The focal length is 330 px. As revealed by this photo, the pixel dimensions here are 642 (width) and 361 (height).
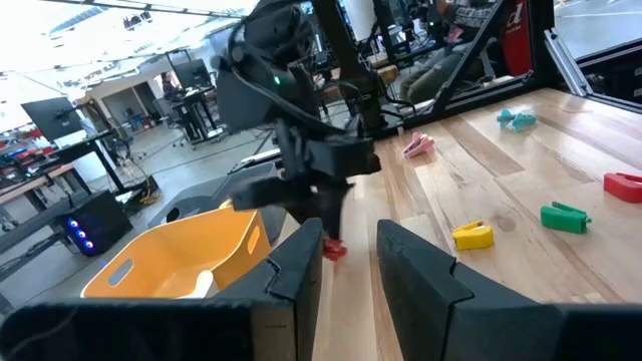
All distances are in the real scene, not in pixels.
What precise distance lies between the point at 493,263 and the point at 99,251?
3597 millimetres

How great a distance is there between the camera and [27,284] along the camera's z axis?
2.95 m

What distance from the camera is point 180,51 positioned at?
185.62 inches

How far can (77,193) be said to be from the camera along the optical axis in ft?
10.76

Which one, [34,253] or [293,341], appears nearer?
[293,341]

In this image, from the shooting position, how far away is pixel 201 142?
5.22m

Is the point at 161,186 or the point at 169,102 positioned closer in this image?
the point at 161,186

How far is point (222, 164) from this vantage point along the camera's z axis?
3.94 m

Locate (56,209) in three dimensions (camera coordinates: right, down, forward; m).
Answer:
(-2.502, 0.242, 3.014)

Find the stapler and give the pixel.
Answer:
(334, 249)

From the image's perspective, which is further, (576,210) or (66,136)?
(66,136)

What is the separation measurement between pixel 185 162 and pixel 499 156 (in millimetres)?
4711

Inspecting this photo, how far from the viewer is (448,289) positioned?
62 mm

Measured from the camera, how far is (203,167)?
4.14 m

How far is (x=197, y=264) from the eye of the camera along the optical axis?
0.49 meters

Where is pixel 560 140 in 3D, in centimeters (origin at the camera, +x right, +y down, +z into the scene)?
(34.7, -6.2, 47.0)

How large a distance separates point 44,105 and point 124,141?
1064 millimetres

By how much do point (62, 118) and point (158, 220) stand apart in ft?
12.97
